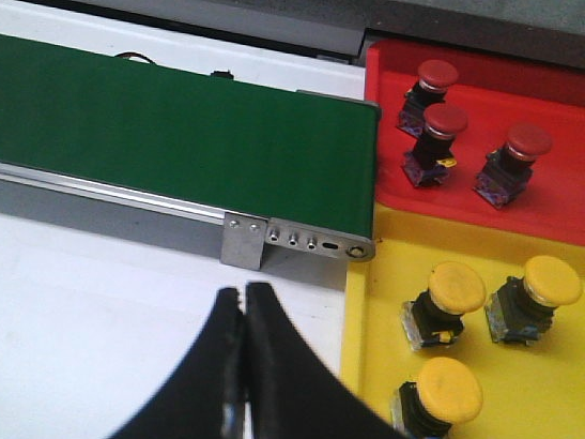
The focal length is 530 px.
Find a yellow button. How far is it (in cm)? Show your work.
Position in the image: (450, 393)
Edges: (436, 418), (463, 364)
Apparent size = √((463 − 436)² + (418 − 364)²) = 60 px
Physical size ≈ 3.6 cm
Depth = focal length × physical size / apparent size = 530 × 3.6 / 60 = 31.8 cm
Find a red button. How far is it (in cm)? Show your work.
Position in the image: (448, 119)
Edges: (425, 118), (466, 118)
Apparent size = 466 − 425 = 41 px
Physical size ≈ 3.6 cm
Depth = focal length × physical size / apparent size = 530 × 3.6 / 41 = 46.5 cm
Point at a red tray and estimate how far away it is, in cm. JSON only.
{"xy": [503, 92], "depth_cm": 61.2}
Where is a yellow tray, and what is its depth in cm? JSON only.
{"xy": [534, 384], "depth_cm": 39.2}
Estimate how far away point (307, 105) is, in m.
0.472
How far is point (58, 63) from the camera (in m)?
0.481
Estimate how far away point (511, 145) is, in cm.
44.8
